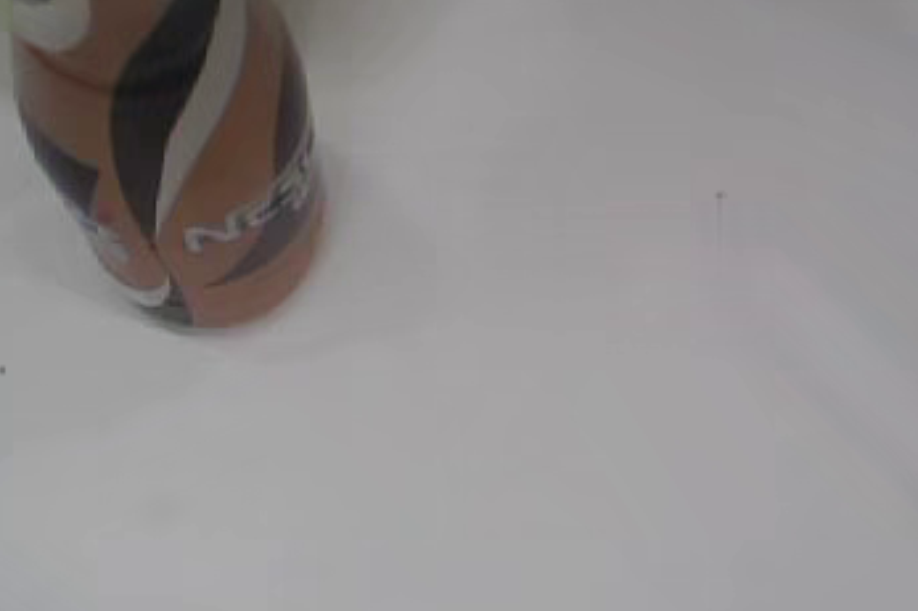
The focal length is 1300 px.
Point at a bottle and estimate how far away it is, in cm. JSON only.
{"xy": [157, 67], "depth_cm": 22.1}
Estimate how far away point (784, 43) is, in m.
0.35
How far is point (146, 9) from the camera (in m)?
0.21
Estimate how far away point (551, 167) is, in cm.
34.3
